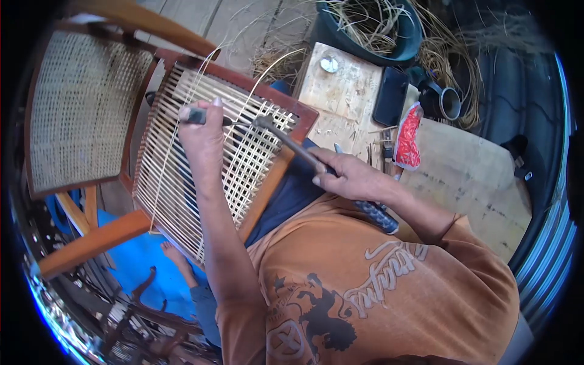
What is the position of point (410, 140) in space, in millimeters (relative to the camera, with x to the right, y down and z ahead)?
(300, -97, 417)

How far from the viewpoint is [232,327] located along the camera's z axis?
0.197 meters

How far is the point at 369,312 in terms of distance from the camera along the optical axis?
0.492 feet

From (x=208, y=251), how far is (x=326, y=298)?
0.604 ft

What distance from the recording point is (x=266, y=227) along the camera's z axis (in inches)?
15.44

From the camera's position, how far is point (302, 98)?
1.359 ft

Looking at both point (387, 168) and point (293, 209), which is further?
point (387, 168)

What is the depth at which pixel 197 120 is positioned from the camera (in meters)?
0.218

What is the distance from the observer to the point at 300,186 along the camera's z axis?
1.207 feet

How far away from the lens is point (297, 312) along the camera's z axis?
0.191 m

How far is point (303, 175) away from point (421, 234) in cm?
25.3

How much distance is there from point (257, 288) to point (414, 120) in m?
0.529

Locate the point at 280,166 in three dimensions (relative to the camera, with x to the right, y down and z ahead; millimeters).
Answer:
(-29, -19, 347)

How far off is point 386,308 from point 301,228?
0.210 metres

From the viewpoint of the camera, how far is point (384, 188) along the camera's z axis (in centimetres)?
23.9

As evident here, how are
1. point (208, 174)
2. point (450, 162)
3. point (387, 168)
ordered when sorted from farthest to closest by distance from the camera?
point (387, 168)
point (450, 162)
point (208, 174)

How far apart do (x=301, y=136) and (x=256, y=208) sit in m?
0.166

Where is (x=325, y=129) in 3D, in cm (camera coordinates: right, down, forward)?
(7.1, -11.6, 44.0)

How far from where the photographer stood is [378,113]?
1.372 ft

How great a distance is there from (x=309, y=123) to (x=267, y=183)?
13.6cm

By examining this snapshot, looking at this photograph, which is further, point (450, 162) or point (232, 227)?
point (450, 162)

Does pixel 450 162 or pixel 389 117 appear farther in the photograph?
pixel 389 117

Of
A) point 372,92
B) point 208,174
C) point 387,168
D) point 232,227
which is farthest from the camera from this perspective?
point 387,168
